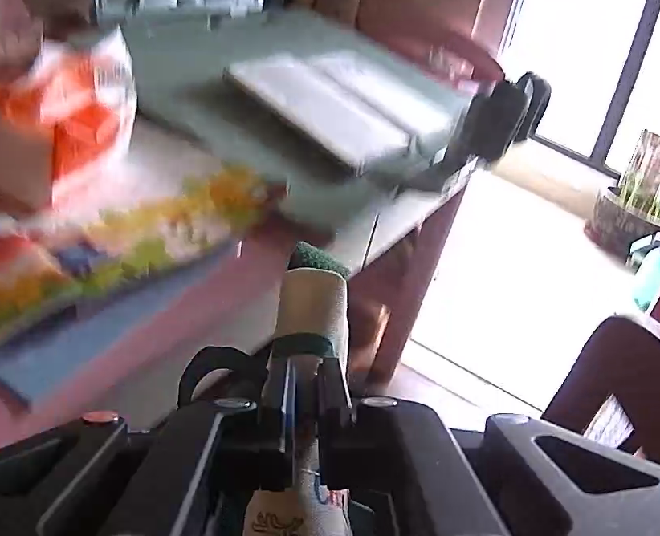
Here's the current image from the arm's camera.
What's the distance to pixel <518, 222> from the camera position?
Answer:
97.1 in
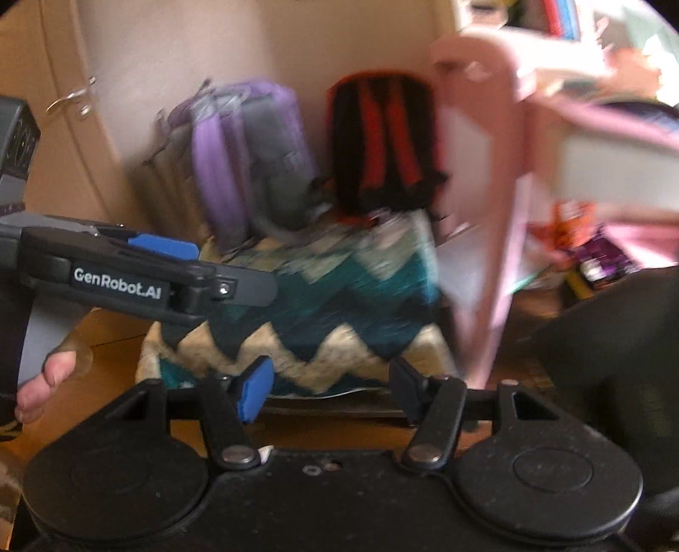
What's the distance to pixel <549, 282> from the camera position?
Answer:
27.3 in
